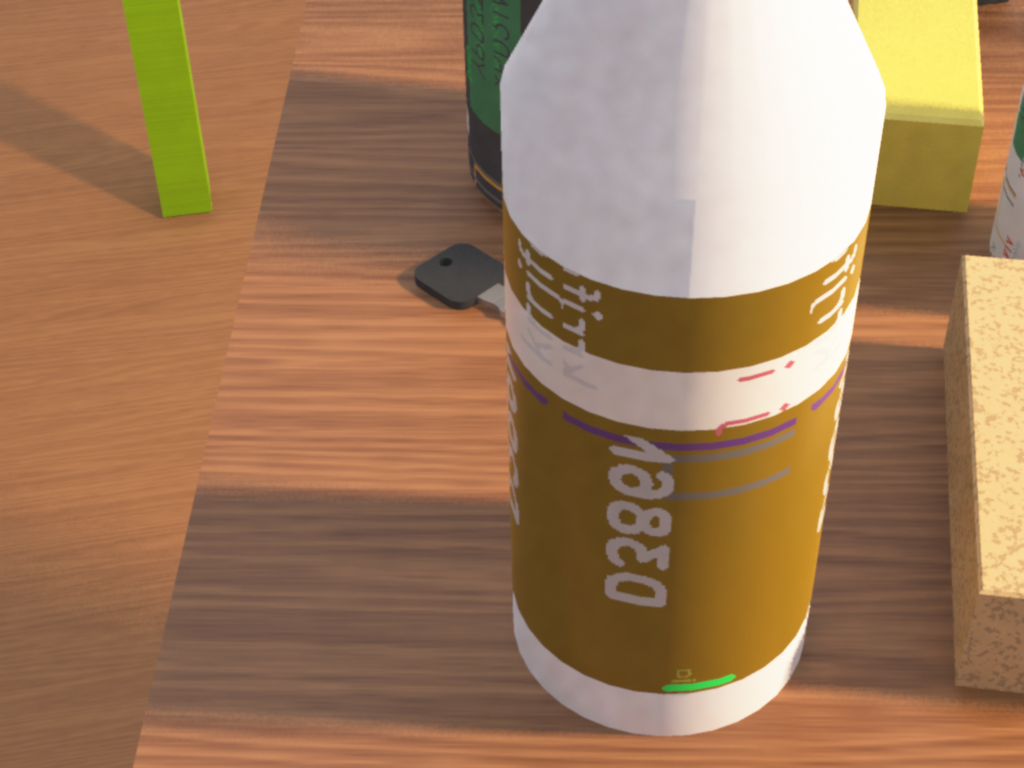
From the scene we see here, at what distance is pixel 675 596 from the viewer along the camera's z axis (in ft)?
1.139

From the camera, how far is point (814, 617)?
1.321 ft

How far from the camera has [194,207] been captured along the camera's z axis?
176.0cm

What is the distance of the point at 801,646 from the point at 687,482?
8.4 centimetres

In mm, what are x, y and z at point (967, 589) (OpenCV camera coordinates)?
(101, 46, 383)

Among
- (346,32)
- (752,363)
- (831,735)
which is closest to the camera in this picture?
(752,363)

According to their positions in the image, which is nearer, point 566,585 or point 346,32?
point 566,585

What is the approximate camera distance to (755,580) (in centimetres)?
35.0

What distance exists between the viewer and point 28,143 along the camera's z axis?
6.138 ft

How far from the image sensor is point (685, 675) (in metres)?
0.364

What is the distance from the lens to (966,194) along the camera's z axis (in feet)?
1.677

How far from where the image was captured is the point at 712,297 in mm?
295

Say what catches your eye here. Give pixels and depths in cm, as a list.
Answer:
- key (463, 278): 49.3 cm

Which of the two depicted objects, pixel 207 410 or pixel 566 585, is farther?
pixel 207 410

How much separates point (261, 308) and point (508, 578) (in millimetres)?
124

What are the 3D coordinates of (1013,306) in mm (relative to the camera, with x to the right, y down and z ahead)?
(126, -19, 434)

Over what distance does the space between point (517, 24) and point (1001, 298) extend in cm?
14.7

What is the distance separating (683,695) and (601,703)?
0.74 inches
